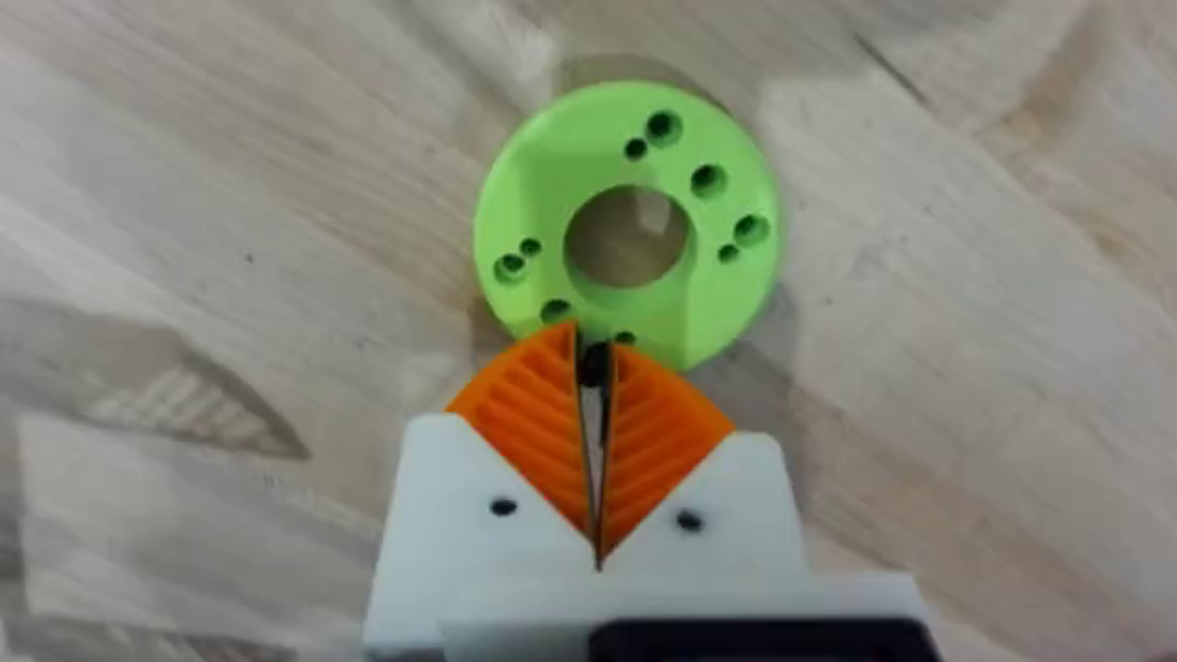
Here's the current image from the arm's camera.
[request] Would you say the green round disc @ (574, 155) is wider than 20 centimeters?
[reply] No
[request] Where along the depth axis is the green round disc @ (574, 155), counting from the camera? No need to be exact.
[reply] About 0.18 meters
